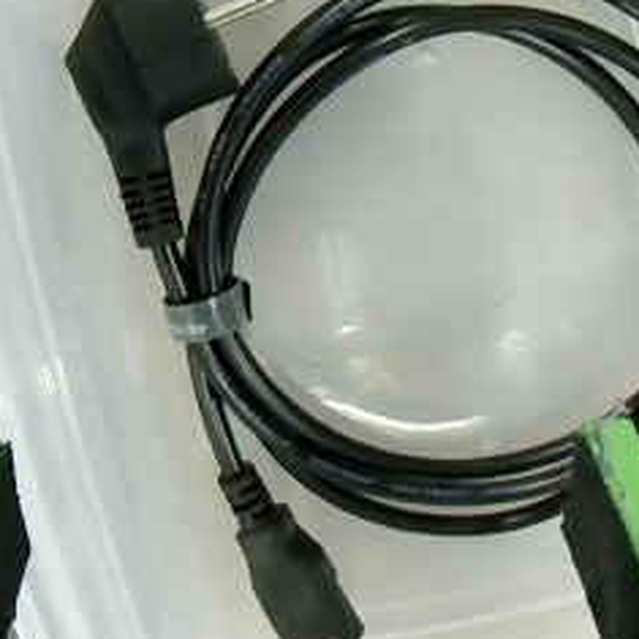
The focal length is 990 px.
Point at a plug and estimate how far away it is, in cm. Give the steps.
Pixel: (145, 61)
Endpoints: (65, 55), (195, 111)
Size in pixels = √((195 - 65)² + (111 - 55)²) = 142 px
True size ≈ 3.3 cm
Distance = focal length × true size / size in pixels = 990 × 3.3 / 142 = 23.0 cm
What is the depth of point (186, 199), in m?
0.251
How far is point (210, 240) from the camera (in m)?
0.241
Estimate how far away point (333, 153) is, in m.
0.258
